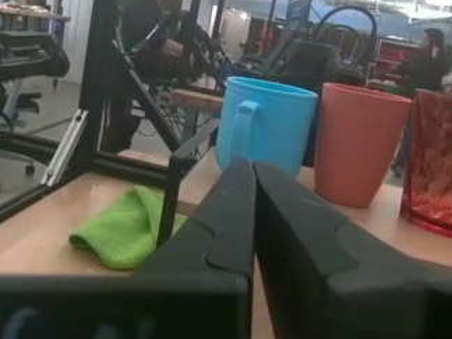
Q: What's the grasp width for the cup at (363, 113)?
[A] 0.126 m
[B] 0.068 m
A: [B]
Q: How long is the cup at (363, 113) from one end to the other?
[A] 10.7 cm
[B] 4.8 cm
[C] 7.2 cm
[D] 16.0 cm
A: [A]
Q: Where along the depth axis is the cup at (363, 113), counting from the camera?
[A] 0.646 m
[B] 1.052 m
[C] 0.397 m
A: [C]
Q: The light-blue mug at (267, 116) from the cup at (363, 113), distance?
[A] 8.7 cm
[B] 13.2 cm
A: [A]
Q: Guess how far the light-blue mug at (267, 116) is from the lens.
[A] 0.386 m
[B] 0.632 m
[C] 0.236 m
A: [A]
